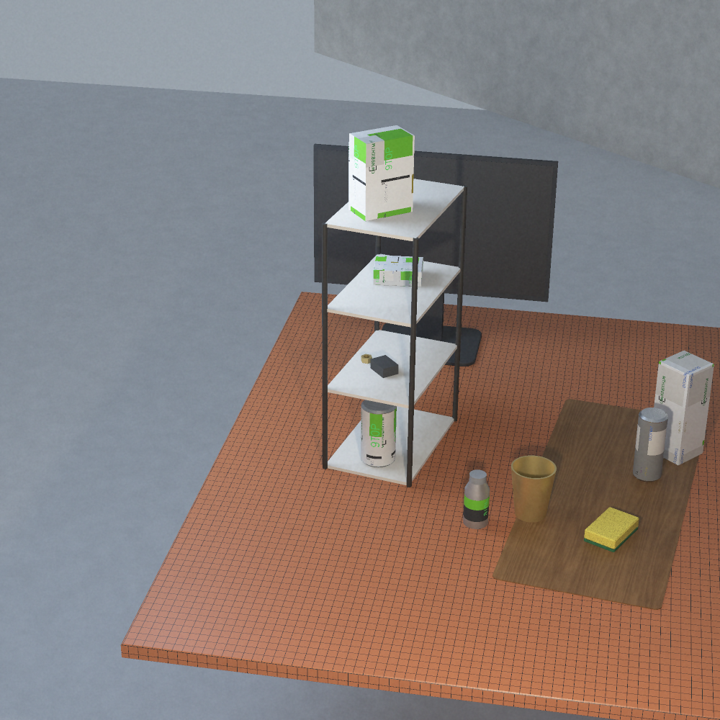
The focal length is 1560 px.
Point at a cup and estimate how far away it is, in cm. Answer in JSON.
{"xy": [532, 487], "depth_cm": 273.9}
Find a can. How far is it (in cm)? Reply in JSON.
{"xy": [378, 433], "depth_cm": 289.9}
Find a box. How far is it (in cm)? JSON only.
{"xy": [395, 271], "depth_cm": 286.6}
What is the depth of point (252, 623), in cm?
251.9
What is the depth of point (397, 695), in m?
3.58
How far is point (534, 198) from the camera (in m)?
3.20
